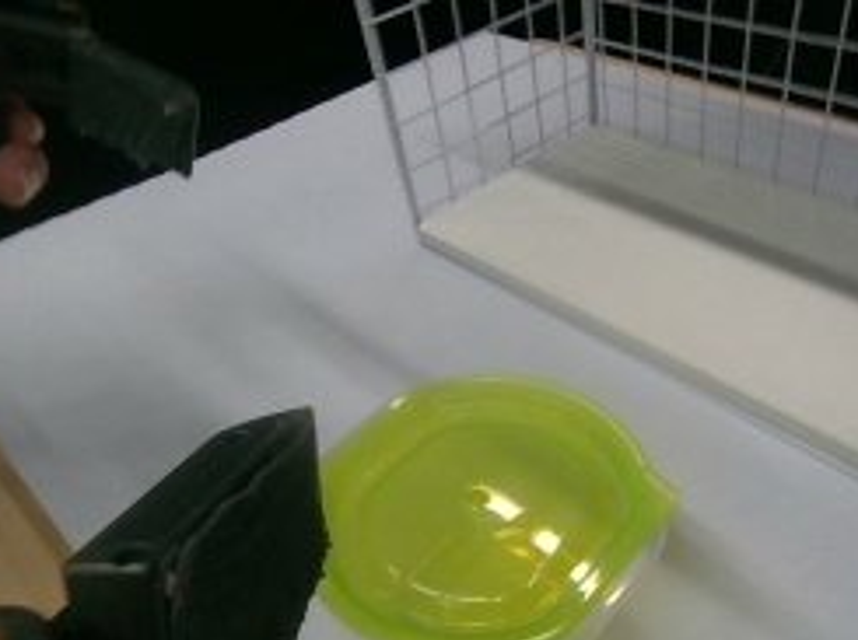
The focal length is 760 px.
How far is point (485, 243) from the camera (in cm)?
41.5
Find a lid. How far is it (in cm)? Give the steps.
Pixel: (499, 498)
Opposite edges: (360, 631), (588, 403)
Span in the image = √((588 - 360)² + (631 - 403)²) = 322 px
True span ≈ 10.0 cm
Depth = focal length × true span / span in the image = 760 × 10.0 / 322 = 23.6 cm
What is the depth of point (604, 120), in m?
0.52
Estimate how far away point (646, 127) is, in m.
0.51
